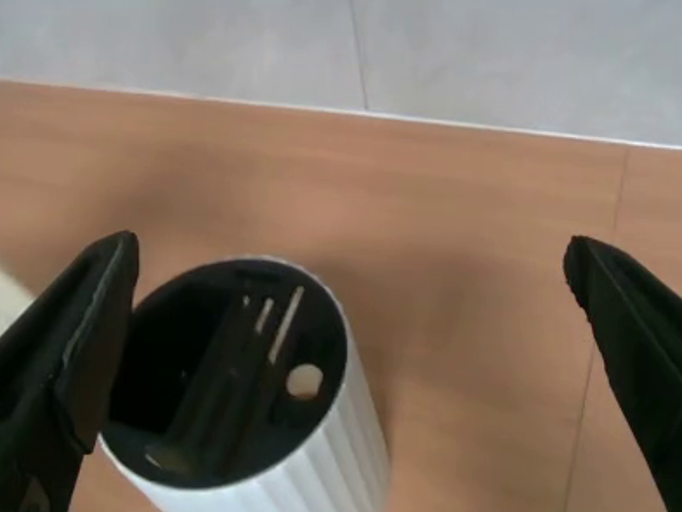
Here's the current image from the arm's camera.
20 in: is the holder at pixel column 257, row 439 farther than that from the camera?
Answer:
No
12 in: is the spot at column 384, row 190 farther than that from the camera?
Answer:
Yes
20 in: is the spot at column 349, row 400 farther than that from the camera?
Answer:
No
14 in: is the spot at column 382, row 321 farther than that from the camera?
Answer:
Yes
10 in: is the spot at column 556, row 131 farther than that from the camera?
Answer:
Yes
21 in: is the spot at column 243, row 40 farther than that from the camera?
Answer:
Yes
